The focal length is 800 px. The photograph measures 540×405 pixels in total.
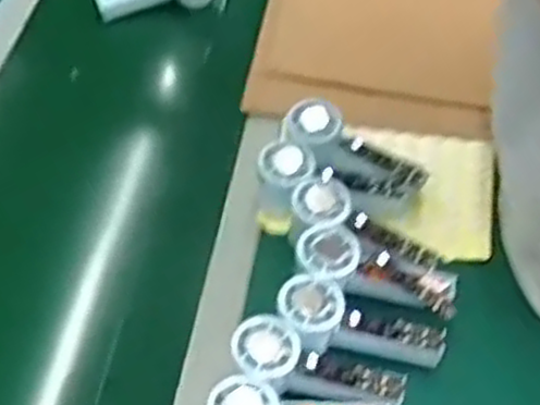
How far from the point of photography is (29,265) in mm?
1160

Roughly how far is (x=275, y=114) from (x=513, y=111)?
0.264 meters

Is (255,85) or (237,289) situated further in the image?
(255,85)

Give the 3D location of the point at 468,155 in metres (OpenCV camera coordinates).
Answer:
(0.210, -0.050, 0.848)

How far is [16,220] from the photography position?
3.686 feet

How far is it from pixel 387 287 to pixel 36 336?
65.0cm

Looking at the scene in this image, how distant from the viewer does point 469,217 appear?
828 mm

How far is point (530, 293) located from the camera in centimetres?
77.0

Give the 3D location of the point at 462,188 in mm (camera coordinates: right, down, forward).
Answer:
(200, -14, 831)

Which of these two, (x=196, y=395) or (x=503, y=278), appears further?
(x=503, y=278)

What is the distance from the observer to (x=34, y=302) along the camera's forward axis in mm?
1174

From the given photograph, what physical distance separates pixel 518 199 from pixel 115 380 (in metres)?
0.710

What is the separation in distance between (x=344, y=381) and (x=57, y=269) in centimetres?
65.1

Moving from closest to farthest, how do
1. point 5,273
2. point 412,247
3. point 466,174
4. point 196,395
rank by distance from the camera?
point 196,395
point 412,247
point 466,174
point 5,273

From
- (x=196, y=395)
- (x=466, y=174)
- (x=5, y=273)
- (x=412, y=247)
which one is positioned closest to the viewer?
(x=196, y=395)

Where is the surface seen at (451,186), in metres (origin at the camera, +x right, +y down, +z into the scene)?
(0.189, -0.016, 0.834)

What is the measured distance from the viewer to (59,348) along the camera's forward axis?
47.21 inches

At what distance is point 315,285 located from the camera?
0.710 metres

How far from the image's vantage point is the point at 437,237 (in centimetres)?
84.7

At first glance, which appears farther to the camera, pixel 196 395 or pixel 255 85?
pixel 255 85

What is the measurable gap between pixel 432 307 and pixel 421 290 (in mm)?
22

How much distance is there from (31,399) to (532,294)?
2.493ft

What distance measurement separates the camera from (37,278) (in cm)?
117.5
